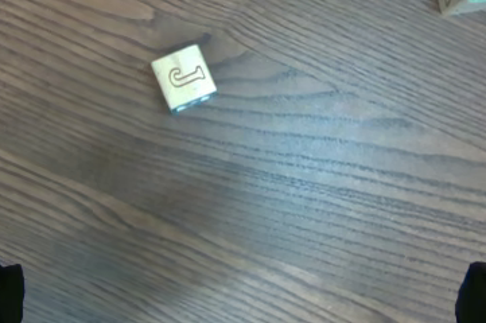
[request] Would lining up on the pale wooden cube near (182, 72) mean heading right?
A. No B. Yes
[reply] A
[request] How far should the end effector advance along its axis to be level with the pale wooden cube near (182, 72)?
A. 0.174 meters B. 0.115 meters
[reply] A
